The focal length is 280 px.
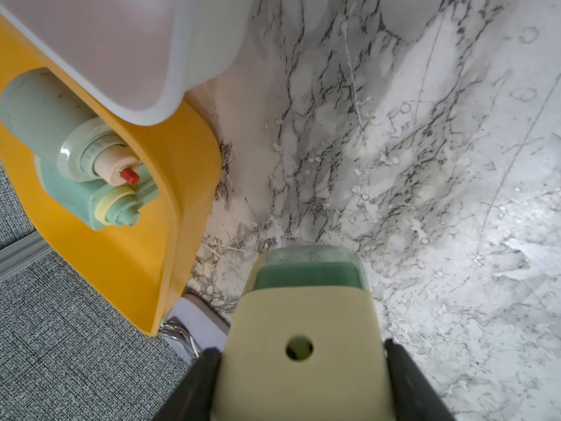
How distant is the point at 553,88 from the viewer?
4.36 inches

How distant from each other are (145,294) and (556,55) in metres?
0.499

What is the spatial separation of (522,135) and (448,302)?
0.390ft

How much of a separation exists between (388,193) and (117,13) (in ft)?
0.684

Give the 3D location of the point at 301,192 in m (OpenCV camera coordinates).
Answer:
(0.017, -0.013, 0.219)

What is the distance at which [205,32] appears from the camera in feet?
0.404

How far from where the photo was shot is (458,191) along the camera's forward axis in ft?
0.502

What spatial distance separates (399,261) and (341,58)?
0.444 feet

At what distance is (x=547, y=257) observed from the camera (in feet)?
0.470

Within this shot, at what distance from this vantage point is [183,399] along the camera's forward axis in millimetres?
76

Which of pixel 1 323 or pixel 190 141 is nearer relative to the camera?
pixel 190 141

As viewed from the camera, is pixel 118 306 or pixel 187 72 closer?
pixel 187 72

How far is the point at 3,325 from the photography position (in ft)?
1.969

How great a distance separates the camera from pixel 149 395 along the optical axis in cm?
64.2

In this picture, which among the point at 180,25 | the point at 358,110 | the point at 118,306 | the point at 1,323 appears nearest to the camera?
the point at 180,25

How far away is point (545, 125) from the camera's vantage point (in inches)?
4.64

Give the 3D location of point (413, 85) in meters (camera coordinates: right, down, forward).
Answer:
(0.070, -0.061, 0.140)

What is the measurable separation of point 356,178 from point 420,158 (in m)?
0.043

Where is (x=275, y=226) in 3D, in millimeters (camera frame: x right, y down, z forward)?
(-4, 13, 257)

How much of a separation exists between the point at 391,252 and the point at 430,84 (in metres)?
0.110

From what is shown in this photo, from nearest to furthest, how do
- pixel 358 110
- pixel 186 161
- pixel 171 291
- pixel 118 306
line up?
pixel 358 110 < pixel 186 161 < pixel 171 291 < pixel 118 306

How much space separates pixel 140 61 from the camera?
0.174m

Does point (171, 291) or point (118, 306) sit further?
point (118, 306)
